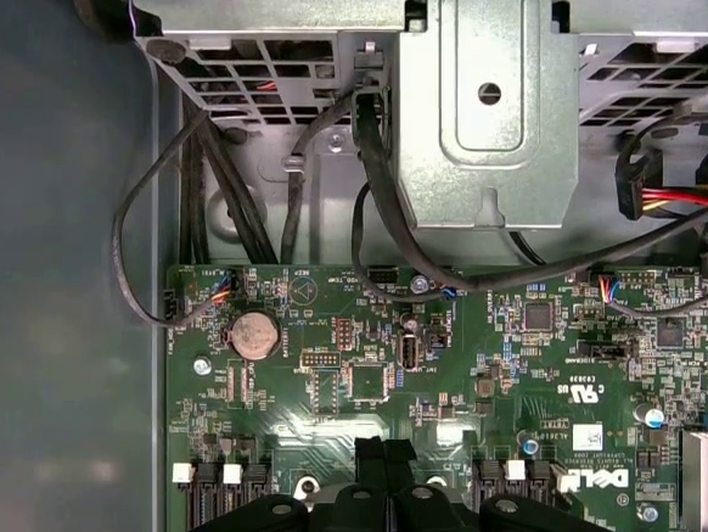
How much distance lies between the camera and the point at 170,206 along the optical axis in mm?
218

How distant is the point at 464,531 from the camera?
0.090m

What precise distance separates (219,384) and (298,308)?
4.8 centimetres

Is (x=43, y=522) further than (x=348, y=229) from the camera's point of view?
No

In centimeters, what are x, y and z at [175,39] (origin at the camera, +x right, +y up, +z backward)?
(-5.0, 6.3, -13.4)

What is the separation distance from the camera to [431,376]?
209 mm

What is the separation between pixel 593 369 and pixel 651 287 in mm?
44

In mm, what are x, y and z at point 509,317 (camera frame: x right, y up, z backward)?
(68, -22, -209)

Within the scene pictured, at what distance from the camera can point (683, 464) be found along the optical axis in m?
0.205

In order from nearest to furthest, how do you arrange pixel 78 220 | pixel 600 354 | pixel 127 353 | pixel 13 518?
pixel 13 518 → pixel 78 220 → pixel 127 353 → pixel 600 354

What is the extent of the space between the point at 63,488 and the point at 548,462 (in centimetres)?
17.2

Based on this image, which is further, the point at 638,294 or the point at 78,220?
the point at 638,294

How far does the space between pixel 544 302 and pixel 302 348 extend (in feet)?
0.352

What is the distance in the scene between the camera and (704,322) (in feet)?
0.684

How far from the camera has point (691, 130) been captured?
8.51 inches

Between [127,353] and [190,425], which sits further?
[190,425]

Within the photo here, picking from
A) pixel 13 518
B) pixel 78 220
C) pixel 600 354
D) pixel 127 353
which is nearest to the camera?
pixel 13 518

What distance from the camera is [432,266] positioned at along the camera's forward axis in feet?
0.512

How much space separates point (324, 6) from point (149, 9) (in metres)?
0.048

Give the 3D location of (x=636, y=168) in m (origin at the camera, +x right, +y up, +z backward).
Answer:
(0.099, 0.034, -0.168)

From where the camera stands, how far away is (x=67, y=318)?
0.471 feet

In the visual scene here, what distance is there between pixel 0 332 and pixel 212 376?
10.2cm

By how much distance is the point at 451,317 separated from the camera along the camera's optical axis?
0.209m
